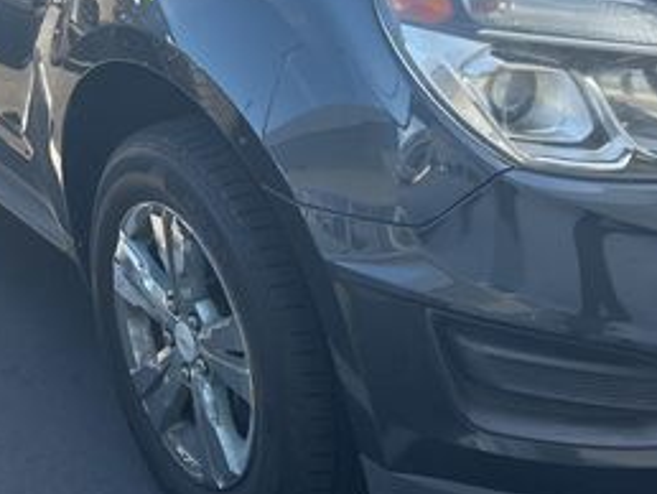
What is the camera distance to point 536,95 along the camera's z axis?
1881 mm

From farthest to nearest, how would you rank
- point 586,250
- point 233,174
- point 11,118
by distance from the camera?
point 11,118, point 233,174, point 586,250

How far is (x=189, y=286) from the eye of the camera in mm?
2476

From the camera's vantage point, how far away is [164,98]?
2492 millimetres

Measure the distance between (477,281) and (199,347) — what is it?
0.76 m

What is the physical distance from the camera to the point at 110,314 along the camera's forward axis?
2751 millimetres

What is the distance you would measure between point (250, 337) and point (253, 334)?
1cm

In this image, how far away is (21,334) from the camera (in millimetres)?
3510

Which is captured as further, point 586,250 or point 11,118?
point 11,118

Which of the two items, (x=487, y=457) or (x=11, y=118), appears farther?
(x=11, y=118)

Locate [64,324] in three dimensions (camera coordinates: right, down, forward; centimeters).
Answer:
(-69, 21, 356)

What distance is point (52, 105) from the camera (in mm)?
2728

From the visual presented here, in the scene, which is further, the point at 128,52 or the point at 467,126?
the point at 128,52

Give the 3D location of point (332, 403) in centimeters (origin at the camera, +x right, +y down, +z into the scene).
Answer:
(0, 25, 222)

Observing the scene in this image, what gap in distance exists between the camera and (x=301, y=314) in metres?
2.19

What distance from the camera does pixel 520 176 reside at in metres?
1.83

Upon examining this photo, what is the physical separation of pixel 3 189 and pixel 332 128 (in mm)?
1535

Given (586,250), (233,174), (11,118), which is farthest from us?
(11,118)

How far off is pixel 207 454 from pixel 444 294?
0.82m

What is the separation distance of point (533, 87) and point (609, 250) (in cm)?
24

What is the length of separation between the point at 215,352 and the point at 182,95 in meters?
0.46

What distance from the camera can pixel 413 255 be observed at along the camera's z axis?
1.90 meters

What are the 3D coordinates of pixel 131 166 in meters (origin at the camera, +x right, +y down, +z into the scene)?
(-0.36, -0.15, 2.48)
